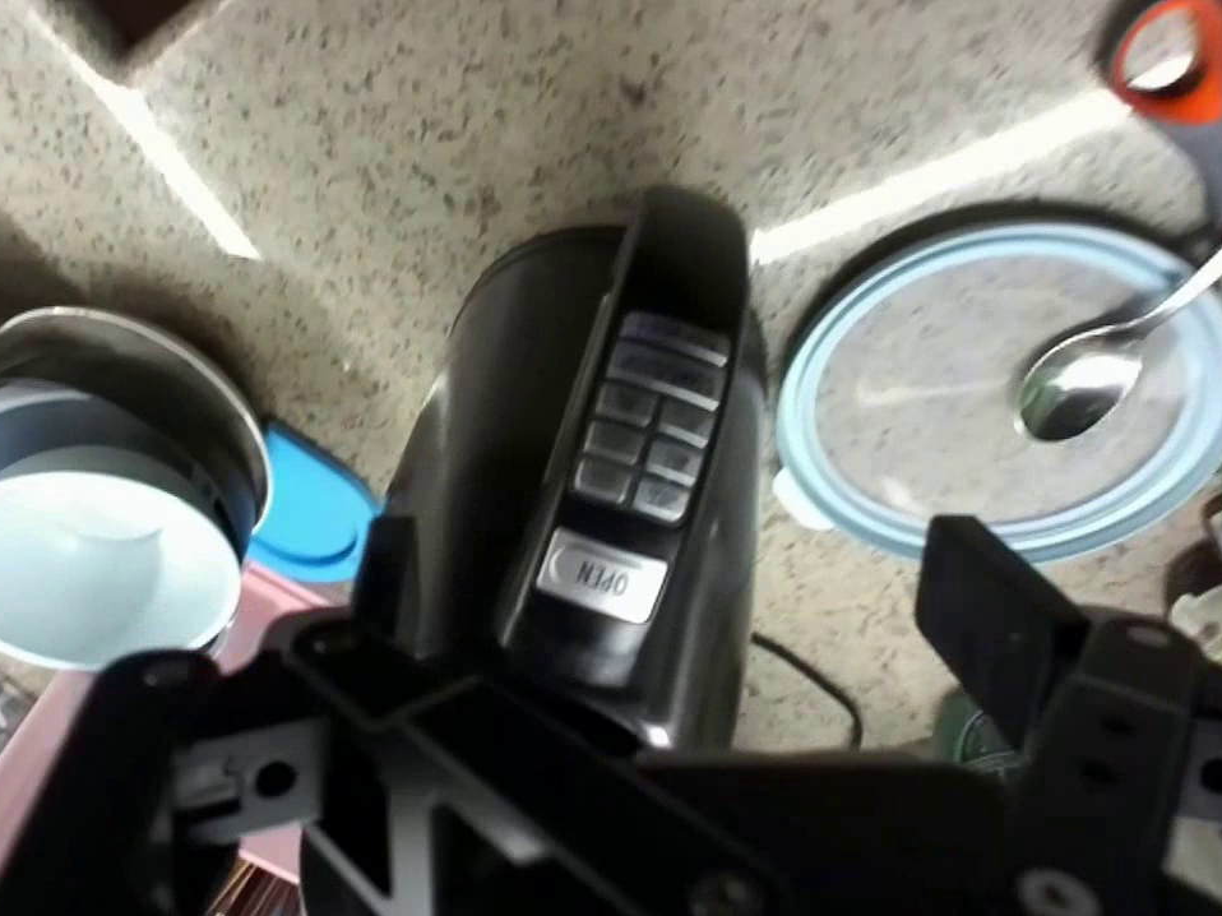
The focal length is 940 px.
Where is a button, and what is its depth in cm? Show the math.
Pixel: (598, 576)
Endpoints: (545, 559), (658, 595)
Apparent span = √((658 − 545)² + (595 − 559)²) = 119 px
True span ≈ 3.0 cm
Distance = focal length × true span / apparent span = 940 × 3.0 / 119 = 23.7 cm
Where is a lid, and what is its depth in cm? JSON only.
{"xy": [315, 524], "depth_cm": 58.0}
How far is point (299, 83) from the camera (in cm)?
41.2
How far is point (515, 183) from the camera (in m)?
0.42
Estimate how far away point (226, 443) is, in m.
0.51
